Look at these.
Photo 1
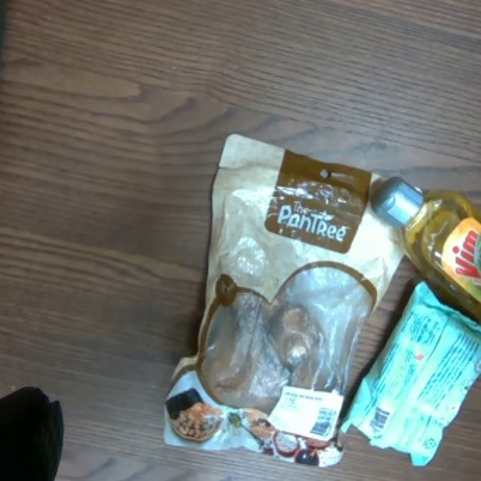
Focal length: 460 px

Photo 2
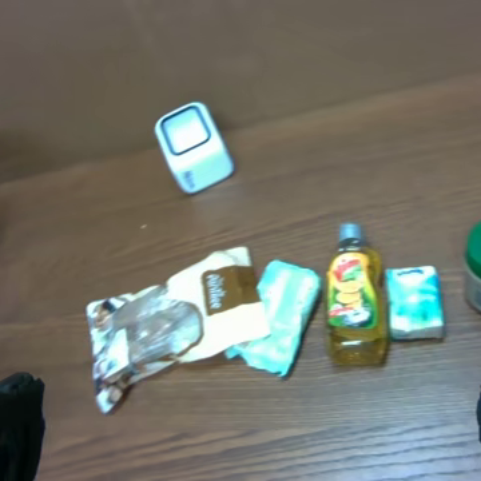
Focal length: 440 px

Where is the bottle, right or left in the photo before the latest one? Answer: right
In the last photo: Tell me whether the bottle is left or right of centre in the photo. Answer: right
